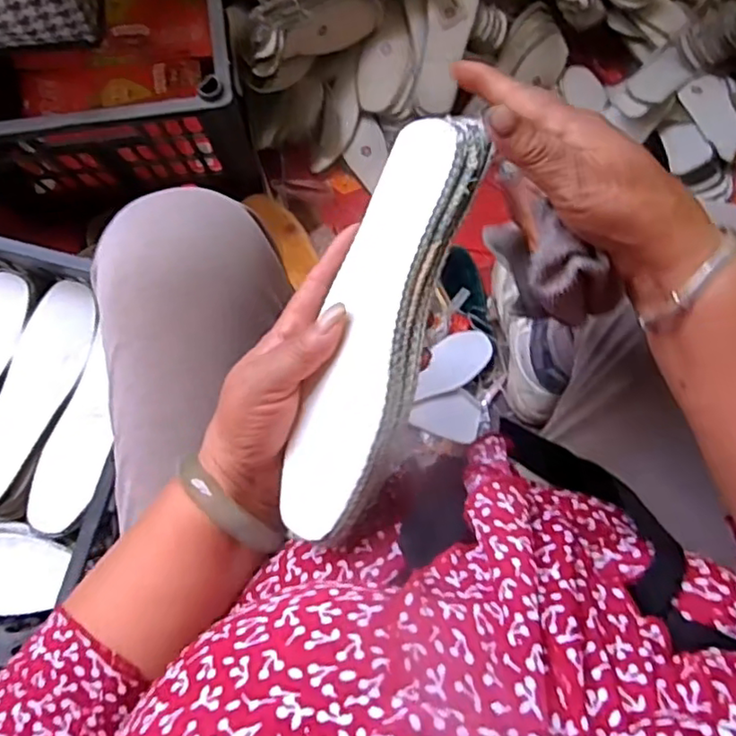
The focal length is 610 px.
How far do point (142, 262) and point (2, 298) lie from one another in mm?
353

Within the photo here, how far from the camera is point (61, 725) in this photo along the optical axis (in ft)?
0.993

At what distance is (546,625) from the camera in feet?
0.791

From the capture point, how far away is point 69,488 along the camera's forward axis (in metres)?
0.619

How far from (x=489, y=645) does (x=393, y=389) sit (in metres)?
0.111

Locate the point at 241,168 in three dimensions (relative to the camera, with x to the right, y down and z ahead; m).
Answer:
(-0.168, -0.267, 0.791)

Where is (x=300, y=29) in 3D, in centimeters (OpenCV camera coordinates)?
(-8.8, -44.4, 75.2)

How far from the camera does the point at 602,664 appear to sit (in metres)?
0.230

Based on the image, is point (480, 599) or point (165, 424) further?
point (165, 424)

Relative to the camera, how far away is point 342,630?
0.242 meters

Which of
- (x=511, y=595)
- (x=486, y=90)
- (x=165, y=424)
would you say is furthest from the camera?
(x=165, y=424)

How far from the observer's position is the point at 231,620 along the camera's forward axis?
26.9 cm

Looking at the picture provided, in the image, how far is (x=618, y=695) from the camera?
22.0 cm

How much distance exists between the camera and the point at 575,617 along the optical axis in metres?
0.243

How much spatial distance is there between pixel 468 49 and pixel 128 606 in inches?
32.23

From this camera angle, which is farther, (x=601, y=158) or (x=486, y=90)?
(x=486, y=90)

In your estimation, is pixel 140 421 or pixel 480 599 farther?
pixel 140 421

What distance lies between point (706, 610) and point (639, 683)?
0.231 ft

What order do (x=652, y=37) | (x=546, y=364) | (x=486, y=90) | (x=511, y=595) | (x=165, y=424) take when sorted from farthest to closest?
(x=652, y=37) → (x=546, y=364) → (x=165, y=424) → (x=486, y=90) → (x=511, y=595)

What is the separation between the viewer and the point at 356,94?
33.58 inches

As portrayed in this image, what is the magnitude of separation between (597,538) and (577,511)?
0.022 m

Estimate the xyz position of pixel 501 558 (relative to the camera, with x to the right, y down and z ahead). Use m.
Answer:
(0.056, 0.078, 0.264)

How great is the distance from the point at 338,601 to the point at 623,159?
9.09 inches
